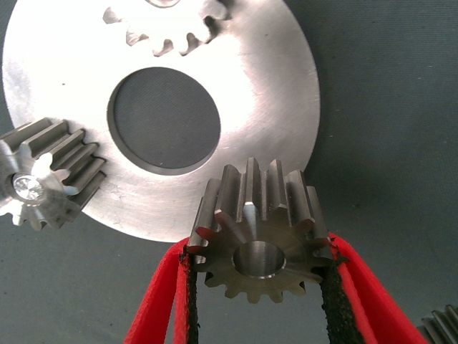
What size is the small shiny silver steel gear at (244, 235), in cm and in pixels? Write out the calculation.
True span ≈ 4.0 cm
Opposite edges: (190, 251), (321, 214)
Span in the image = √((321 − 190)² + (251 − 214)²) = 136 px
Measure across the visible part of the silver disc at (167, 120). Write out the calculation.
True span ≈ 13.5 cm
Opposite edges: (12, 120), (318, 120)
Span in the image = 318 − 12 = 306 px
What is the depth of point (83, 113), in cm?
11.8
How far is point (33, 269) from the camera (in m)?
0.174
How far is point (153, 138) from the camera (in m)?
0.130
